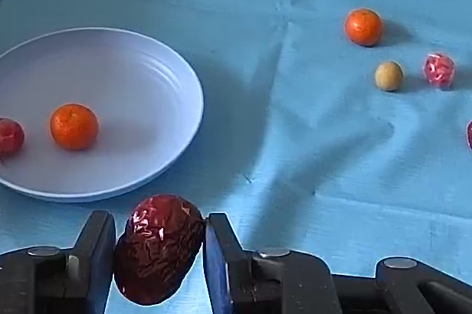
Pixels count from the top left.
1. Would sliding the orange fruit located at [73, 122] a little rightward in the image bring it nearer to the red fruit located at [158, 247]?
yes
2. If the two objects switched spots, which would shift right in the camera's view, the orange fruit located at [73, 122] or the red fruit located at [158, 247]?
the orange fruit
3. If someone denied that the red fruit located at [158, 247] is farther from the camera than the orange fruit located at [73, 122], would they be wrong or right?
right
